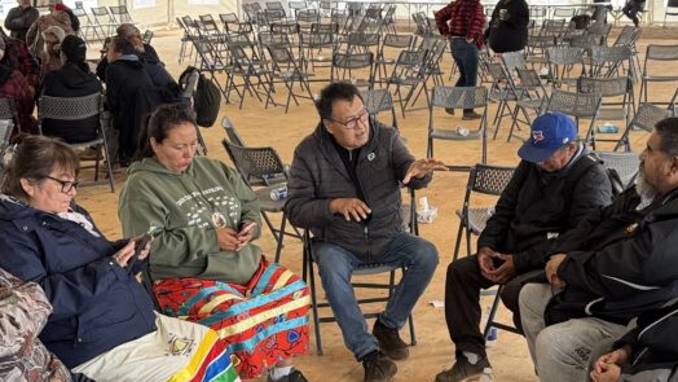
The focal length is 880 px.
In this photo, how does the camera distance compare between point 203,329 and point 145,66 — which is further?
point 145,66

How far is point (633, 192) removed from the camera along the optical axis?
3189mm

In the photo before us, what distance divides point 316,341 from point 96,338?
1.49m

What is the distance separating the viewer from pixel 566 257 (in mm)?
3233

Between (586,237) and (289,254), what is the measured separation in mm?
2572

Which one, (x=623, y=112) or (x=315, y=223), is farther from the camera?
(x=623, y=112)

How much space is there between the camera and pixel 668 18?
21.4m

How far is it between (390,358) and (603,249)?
1281 mm

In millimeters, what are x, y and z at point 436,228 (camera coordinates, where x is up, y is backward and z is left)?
(-254, -5888, -661)

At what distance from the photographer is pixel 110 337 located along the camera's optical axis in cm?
290

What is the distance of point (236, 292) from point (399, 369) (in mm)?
912

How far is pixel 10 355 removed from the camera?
2321mm

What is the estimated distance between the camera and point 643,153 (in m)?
3.14

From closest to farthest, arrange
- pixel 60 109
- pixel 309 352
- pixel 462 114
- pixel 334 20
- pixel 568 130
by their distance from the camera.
pixel 568 130, pixel 309 352, pixel 60 109, pixel 462 114, pixel 334 20

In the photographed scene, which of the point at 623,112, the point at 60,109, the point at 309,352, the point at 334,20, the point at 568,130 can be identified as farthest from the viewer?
the point at 334,20

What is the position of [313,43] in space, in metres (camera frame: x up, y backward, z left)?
(2.08, -12.65, 0.34)

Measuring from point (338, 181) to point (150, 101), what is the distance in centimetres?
340

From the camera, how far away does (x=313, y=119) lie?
10033 millimetres

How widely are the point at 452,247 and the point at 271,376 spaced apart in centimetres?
208

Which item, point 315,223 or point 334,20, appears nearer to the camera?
point 315,223

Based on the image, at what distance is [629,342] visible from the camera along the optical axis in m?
2.75

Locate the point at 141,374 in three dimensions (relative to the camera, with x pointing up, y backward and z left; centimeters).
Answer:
(-60, -288, 64)

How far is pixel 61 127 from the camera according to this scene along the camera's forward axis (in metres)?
6.98
